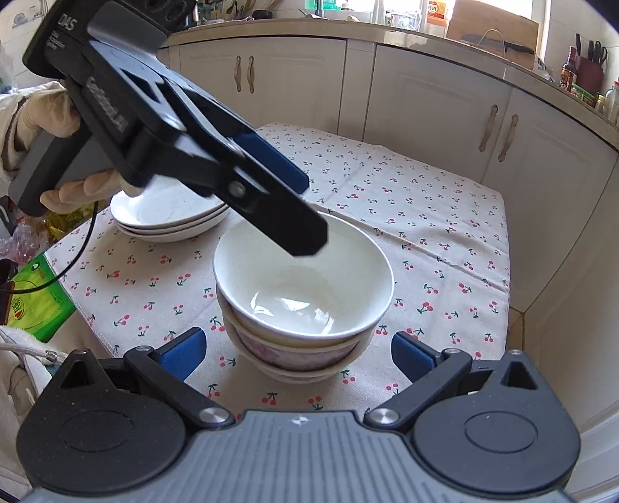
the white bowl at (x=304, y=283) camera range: 8 inches
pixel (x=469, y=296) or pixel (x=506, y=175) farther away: pixel (x=506, y=175)
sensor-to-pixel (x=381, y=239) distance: 13 inches
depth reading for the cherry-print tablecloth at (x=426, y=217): 15 inches
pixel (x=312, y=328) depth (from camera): 7 inches
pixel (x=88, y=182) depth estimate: 5 inches
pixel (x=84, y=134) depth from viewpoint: 4 inches
